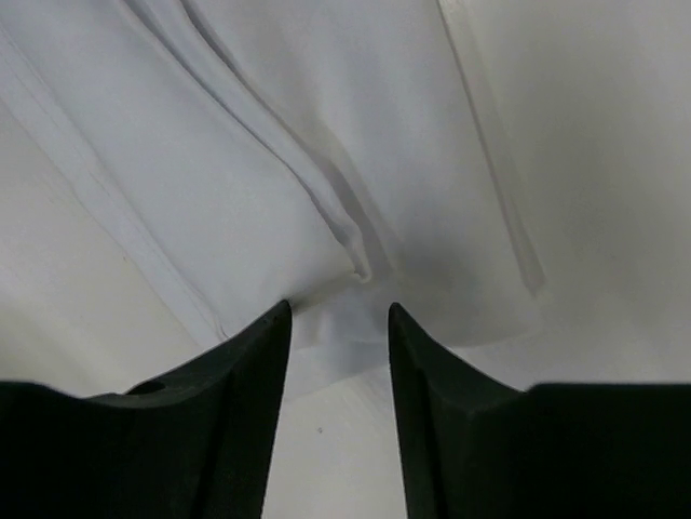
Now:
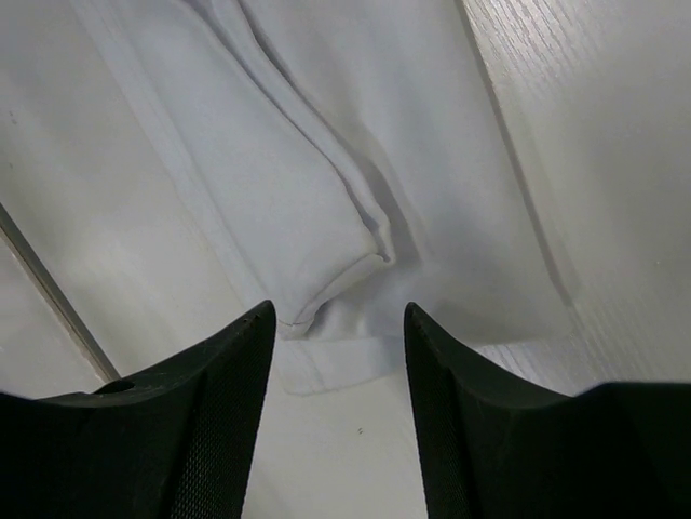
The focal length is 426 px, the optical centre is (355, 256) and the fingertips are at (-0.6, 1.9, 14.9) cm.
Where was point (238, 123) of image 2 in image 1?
[169, 122]
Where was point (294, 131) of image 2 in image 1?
[243, 132]
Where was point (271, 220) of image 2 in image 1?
[218, 234]
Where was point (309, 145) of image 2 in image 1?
[262, 149]
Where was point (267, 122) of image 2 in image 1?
[209, 122]
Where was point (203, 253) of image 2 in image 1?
[121, 267]
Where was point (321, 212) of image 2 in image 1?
[282, 225]
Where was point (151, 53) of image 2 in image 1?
[30, 27]
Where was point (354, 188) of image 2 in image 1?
[319, 197]
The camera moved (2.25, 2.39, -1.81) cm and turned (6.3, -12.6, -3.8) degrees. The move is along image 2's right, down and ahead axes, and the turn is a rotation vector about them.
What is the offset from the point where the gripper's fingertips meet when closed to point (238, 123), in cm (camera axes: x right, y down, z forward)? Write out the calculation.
Same point in image 1: (169, 122)
Lens distortion: small
Corrected for the turn = (169, 122) rotated by (-6.3, 12.6, 3.8) degrees = (283, 171)
Disparity in y = 171 - 123 = 48 px
Pixels from centre = 171 - 256 = -85 px
Depth = (focal length × move down - pixels from centre × move ahead) / disparity = (426 × 2.39 - (-85) × (-1.81)) / 48 = (1018.14 - 153.85) / 48 = 864.29 / 48 = 18.0 cm
Right of the camera = (x - centre x) × depth / focal length = (238 - 355) × 18.0 / 426 = -4.9 cm
Down from the camera = (y - centre y) × depth / focal length = (123 - 256) × 18.0 / 426 = -5.6 cm
From the fingertips = (right, down, depth) - fingertips = (-4.9, -5.6, 18.0) - (-0.6, 1.9, 14.9) = (-4.3, -7.5, 3.1) cm
Would the fingertips close on that exact spot? no
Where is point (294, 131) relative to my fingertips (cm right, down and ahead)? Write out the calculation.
Same point in image 1: (243, 132)
Lens distortion: small
Corrected for the turn = (243, 132) rotated by (-6.3, 12.6, 3.8) degrees = (347, 181)
Disparity in x = 347 - 294 = 53 px
Pixels from centre = 347 - 355 = -8 px
Depth = (focal length × move right - pixels from centre × move ahead) / disparity = (426 × 2.25 - (-8) × (-1.81)) / 53 = (958.5 - 14.48) / 53 = 944.02 / 53 = 17.8 cm
Right of the camera = (x - centre x) × depth / focal length = (294 - 355) × 17.8 / 426 = -2.5 cm
Down from the camera = (y - centre y) × depth / focal length = (131 - 256) × 17.8 / 426 = -5.2 cm
From the fingertips = (right, down, depth) - fingertips = (-2.5, -5.2, 17.8) - (-0.6, 1.9, 14.9) = (-1.9, -7.1, 2.9) cm
Would the fingertips close on that exact spot? no
